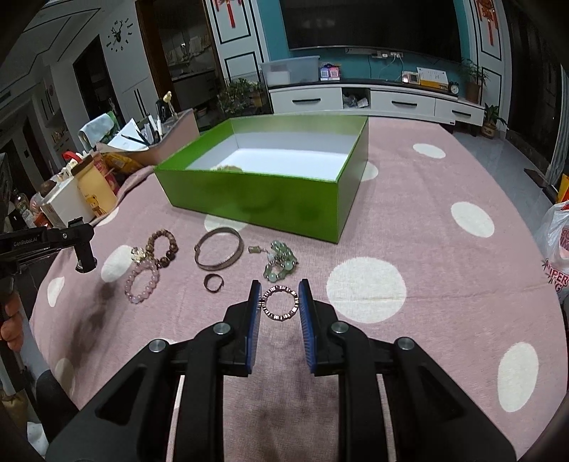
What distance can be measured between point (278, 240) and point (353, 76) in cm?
206.1

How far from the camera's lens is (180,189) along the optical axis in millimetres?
282

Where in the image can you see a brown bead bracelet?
(163, 248)

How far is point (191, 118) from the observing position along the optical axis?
519 mm

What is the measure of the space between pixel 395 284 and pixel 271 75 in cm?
186.7

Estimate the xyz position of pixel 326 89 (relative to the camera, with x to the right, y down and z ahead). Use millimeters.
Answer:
(360, -1127, 1462)

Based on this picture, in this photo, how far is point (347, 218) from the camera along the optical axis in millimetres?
242

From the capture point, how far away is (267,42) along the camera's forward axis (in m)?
1.461

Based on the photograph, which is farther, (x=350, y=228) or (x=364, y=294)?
(x=350, y=228)

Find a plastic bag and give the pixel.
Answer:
[557, 245]

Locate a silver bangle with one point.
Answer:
(219, 251)

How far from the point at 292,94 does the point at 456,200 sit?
170.8 cm

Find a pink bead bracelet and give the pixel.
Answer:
(142, 284)

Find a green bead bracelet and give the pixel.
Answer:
(281, 263)

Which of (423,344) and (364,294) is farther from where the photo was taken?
(364,294)

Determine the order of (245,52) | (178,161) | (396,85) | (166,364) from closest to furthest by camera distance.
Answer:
1. (166,364)
2. (178,161)
3. (396,85)
4. (245,52)

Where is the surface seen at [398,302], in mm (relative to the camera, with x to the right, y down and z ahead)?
(99, 60, 159)

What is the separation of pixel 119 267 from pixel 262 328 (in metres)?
0.233

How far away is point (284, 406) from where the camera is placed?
0.385 feet

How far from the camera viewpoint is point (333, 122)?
0.316 meters

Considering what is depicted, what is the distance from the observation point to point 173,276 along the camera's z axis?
0.729 ft

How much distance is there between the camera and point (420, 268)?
0.578 feet

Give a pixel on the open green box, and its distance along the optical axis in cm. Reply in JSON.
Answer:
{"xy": [270, 192], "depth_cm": 20.7}
